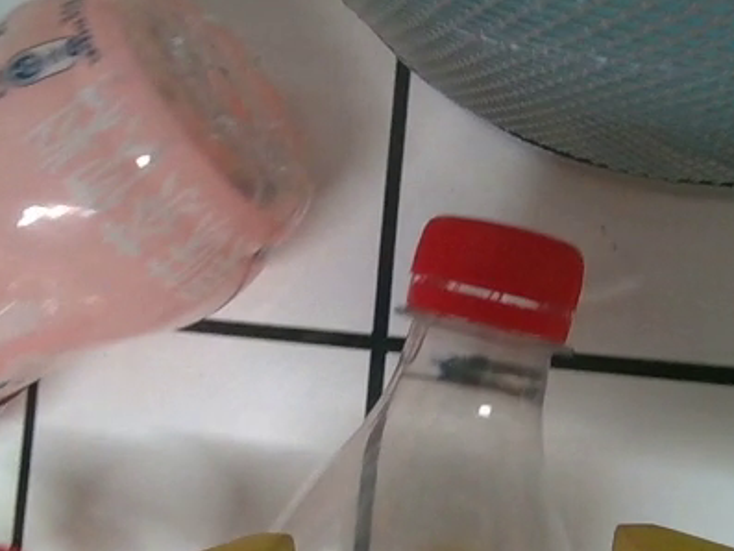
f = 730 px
Q: distance between the red-capped bottle at [437, 514] and pixel [52, 71]? Roughly is fine. Tell me briefly. -> ~108 mm
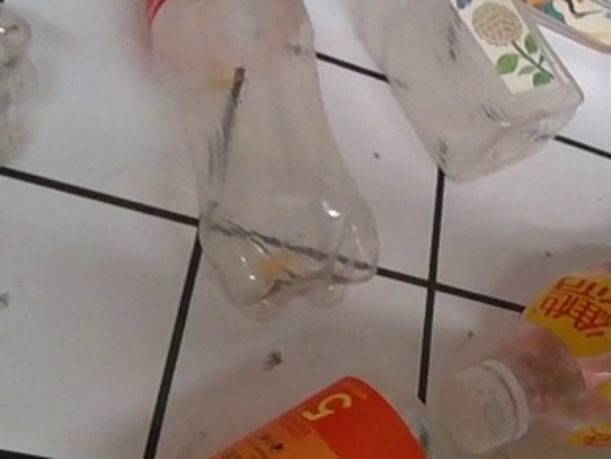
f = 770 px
Q: distance between pixel [135, 305] and pixel [272, 65]? Roughly is fine. Tell me briefly. -> ~101 mm
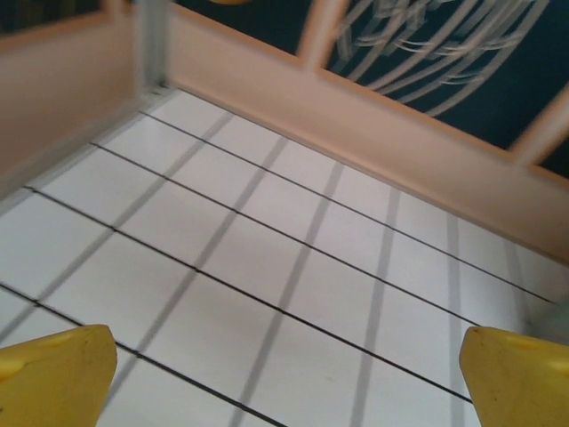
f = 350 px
Q: distance between pixel [330, 352] and the wooden rail at [400, 151]? Roughly is fine. Tell me briefly. -> ~363 mm
